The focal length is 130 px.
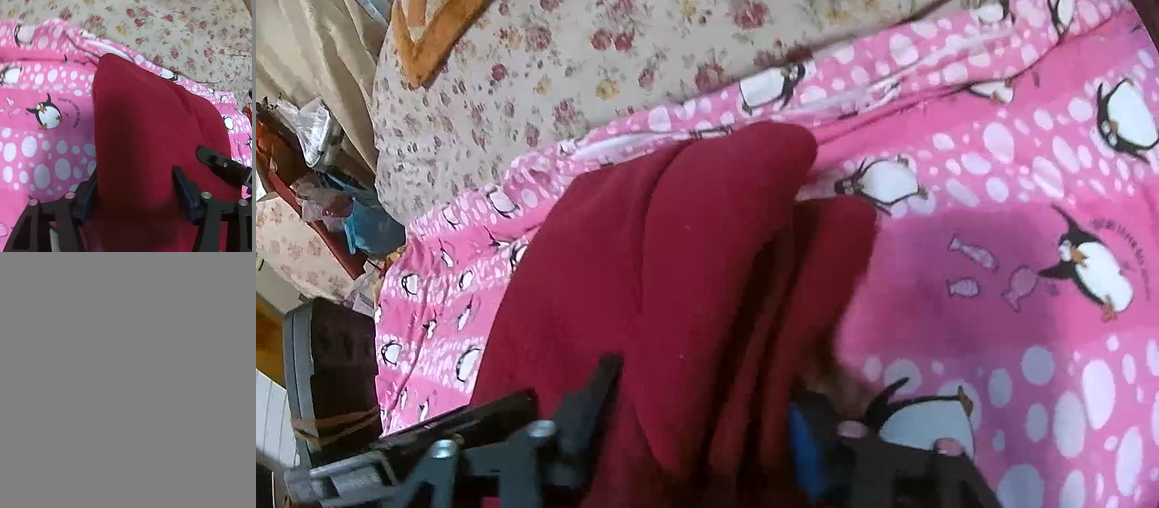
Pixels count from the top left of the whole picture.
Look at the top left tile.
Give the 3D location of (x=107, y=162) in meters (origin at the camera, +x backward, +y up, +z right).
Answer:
(-0.093, -0.026, -0.014)

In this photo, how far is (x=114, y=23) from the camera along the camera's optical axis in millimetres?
209

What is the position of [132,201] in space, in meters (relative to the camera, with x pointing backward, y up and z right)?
(-0.082, -0.052, 0.003)

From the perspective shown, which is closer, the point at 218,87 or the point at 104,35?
the point at 104,35

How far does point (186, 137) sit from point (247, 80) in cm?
65.7

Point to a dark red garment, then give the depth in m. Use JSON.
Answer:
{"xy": [150, 130], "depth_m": 0.112}

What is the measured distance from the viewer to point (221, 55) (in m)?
0.34

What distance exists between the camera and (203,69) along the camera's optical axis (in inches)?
12.79

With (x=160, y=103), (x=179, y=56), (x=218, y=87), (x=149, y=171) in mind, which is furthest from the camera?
(x=218, y=87)

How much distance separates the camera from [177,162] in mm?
114

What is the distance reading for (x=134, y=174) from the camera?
89 millimetres

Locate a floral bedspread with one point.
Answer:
[182,21]

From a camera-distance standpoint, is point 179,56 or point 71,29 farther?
point 179,56

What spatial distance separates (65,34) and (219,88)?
0.47m

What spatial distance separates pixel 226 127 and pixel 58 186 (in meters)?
0.44

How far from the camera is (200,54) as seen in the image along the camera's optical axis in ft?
1.01

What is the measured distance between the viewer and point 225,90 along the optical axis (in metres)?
0.39

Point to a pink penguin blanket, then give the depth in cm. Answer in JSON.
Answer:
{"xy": [30, 130], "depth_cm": 12.7}

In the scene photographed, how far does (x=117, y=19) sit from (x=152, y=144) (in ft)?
0.84

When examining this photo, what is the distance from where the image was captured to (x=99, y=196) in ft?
0.28
